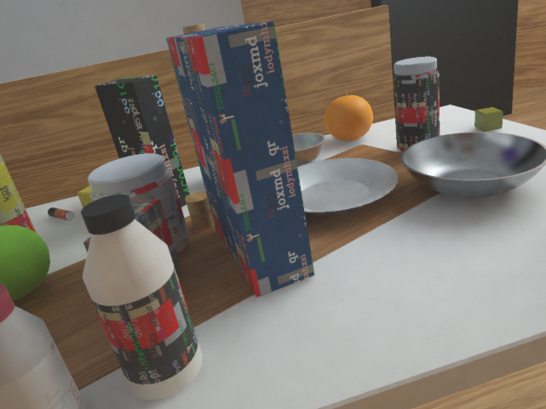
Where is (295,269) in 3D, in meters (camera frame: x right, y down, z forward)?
(0.021, 0.059, 0.382)

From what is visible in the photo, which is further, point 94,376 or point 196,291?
point 196,291

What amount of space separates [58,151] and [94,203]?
2.459 feet

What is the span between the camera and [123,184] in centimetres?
41.2

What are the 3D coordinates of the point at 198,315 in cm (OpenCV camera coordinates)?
(-6.5, 9.8, 36.9)

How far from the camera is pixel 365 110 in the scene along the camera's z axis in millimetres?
687

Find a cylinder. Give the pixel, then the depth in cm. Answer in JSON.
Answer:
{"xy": [199, 211], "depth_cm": 50.4}

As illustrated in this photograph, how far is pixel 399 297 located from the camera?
349mm

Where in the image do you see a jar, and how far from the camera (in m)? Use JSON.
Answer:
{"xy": [416, 100], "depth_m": 0.576}

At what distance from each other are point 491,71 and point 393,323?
2.695 m

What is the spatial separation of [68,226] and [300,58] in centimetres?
62.8

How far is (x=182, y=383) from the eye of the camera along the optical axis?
0.298 meters

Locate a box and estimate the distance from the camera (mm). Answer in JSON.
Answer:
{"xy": [245, 149], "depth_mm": 324}

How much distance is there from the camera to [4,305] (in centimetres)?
24.1

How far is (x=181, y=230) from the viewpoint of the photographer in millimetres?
468

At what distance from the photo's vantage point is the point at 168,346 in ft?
0.927

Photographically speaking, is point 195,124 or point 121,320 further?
point 195,124

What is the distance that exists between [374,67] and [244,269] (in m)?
0.779

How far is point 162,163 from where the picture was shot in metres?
0.441

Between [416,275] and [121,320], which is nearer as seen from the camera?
[121,320]
